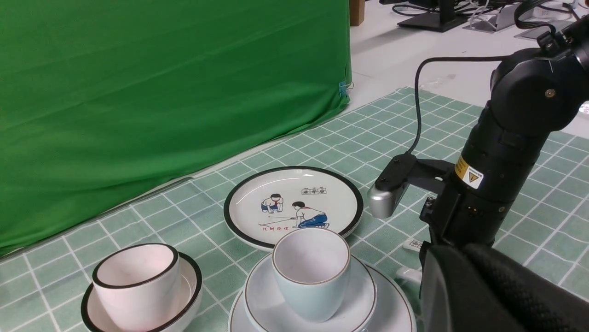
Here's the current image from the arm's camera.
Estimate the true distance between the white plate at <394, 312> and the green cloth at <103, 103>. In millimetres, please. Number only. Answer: 442
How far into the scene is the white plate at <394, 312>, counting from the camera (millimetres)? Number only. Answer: 414
